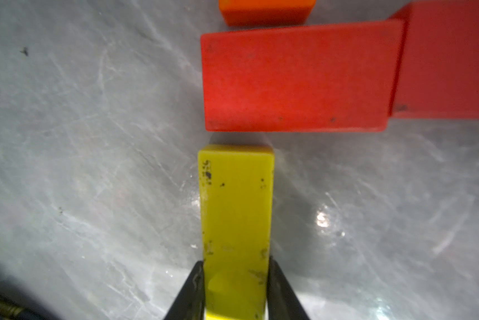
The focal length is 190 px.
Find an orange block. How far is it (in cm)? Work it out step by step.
Location: (242, 12)
Opposite edges: (222, 13), (309, 13)
Size in pixels = 309 - 222 = 87 px
Real size ≈ 2.8 cm
Distance from the camera = focal length * real size / size in pixels = 190 * 2.8 / 87 = 6.1 cm
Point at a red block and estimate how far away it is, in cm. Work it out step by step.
Location: (296, 78)
Opposite edges: (203, 85), (394, 74)
Size in pixels = sqrt((394 - 203)^2 + (85 - 74)^2) = 191 px
Real size ≈ 5.8 cm
Distance from the camera = focal length * real size / size in pixels = 190 * 5.8 / 191 = 5.8 cm
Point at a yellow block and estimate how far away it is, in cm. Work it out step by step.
Location: (234, 168)
Opposite edges: (203, 240), (269, 240)
Size in pixels = 269 - 203 = 66 px
Real size ≈ 2.6 cm
Distance from the camera = focal length * real size / size in pixels = 190 * 2.6 / 66 = 7.5 cm
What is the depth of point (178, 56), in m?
0.076
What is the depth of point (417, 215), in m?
0.079
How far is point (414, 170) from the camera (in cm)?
7.4
